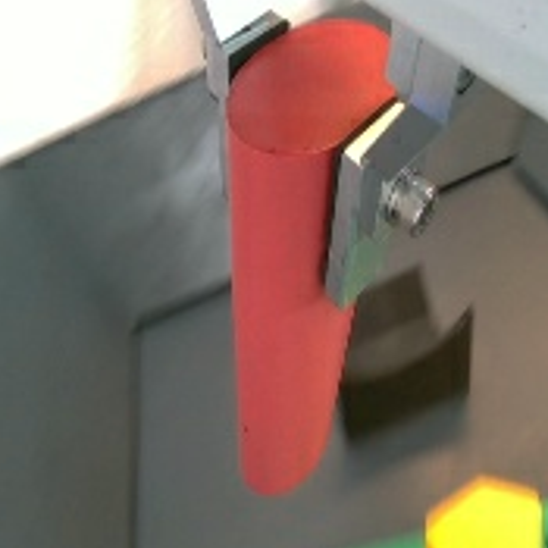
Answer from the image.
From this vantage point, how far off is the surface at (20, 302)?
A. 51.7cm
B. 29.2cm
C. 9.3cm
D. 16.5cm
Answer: A
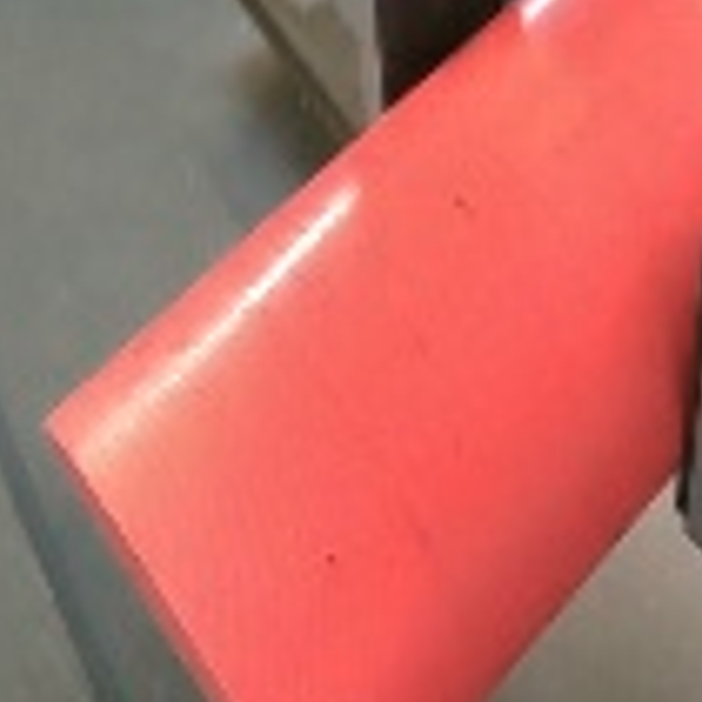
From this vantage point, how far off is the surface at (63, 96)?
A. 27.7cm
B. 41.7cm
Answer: B
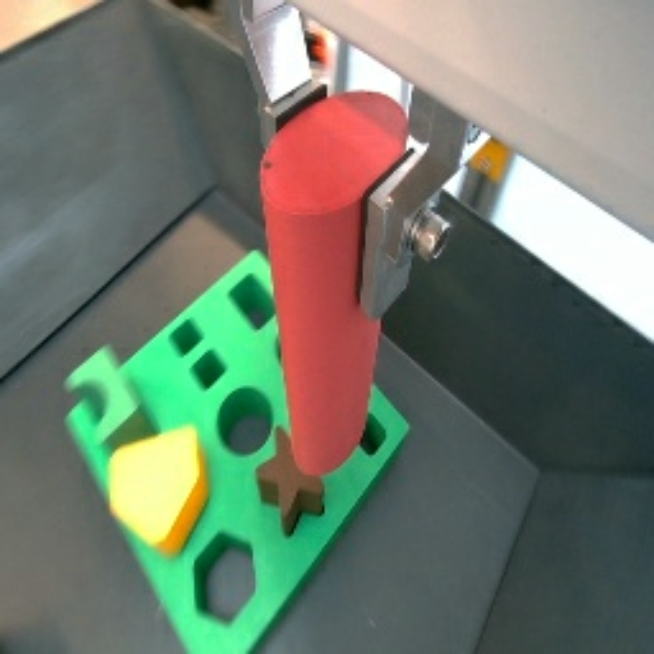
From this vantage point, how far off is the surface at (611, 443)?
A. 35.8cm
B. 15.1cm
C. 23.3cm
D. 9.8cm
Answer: A
